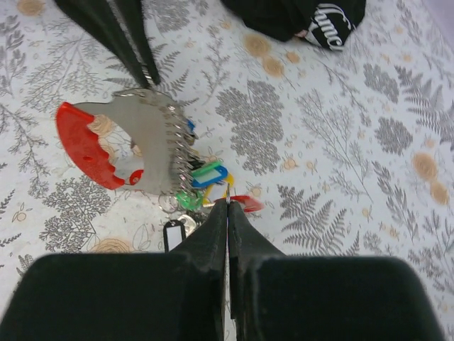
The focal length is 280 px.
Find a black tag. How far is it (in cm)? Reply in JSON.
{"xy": [174, 227], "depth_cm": 27.6}
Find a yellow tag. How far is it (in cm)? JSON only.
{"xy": [229, 180], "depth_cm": 30.8}
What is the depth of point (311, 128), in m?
0.359
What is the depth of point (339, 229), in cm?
32.0
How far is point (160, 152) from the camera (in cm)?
20.9
